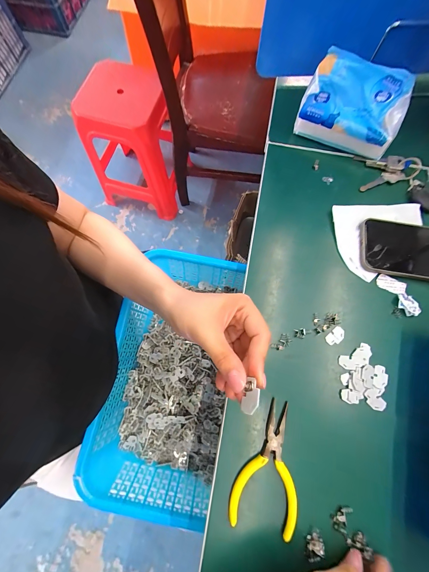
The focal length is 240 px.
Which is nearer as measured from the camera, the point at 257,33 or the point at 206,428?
the point at 206,428

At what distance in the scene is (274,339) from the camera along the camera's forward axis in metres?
0.299

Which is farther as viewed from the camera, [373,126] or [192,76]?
[192,76]

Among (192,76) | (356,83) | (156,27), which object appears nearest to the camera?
(356,83)

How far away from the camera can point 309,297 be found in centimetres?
31.8

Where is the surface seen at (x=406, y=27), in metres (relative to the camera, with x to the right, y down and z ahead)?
(0.288, -0.387, 0.362)

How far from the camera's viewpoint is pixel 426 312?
0.316 m

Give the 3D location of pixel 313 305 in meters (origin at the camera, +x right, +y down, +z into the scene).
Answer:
(0.129, 0.026, 0.314)

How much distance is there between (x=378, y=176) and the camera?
0.368 meters

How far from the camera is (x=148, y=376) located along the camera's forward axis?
401 millimetres

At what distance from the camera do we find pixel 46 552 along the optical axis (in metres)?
0.805

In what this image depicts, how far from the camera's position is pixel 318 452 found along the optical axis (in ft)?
0.880

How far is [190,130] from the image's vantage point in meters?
0.811

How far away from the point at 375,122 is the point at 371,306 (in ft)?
0.837

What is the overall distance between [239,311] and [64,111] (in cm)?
183.4

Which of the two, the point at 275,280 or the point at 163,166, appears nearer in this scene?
the point at 275,280

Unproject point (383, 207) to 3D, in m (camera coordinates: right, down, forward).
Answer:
(0.245, -0.114, 0.351)

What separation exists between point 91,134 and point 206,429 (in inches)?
38.80

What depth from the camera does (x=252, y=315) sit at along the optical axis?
0.217m

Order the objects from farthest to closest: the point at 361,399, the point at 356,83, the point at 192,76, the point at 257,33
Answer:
the point at 192,76 → the point at 257,33 → the point at 356,83 → the point at 361,399

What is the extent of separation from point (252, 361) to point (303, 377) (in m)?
0.129

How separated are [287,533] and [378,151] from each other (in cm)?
49.0
